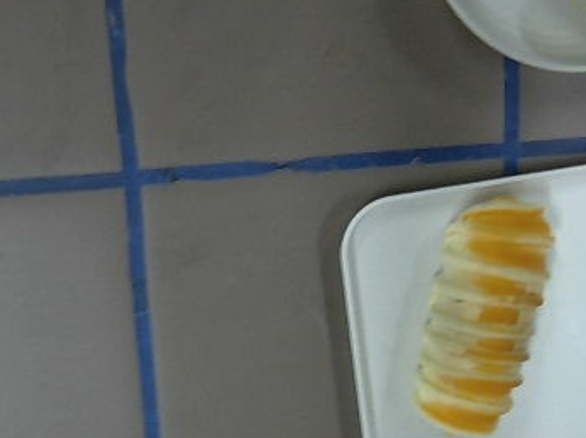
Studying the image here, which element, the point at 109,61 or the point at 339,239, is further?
the point at 339,239

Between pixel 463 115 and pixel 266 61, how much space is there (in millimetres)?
127

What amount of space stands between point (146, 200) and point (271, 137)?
8.5cm

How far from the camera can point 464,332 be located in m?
0.47

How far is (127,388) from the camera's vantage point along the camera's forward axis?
1.617ft

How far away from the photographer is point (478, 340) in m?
0.47

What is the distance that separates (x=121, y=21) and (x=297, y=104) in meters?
0.11

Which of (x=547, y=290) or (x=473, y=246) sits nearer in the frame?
(x=473, y=246)

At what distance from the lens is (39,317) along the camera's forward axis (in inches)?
18.85

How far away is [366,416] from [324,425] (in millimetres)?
29

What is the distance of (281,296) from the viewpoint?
1.627ft

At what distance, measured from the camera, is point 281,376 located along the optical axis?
0.51 m

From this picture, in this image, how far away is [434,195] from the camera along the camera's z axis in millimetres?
495

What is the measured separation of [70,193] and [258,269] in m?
0.12

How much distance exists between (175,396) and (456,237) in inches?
8.01

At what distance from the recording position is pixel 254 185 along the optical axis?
1.583ft

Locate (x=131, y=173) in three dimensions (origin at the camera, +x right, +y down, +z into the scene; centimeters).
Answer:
(-9.8, -2.8, 47.2)

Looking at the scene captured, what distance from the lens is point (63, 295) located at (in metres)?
0.48

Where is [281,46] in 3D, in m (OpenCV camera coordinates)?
(-0.007, -0.104, 0.471)

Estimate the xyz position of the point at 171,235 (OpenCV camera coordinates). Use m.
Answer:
(-0.075, 0.010, 0.481)
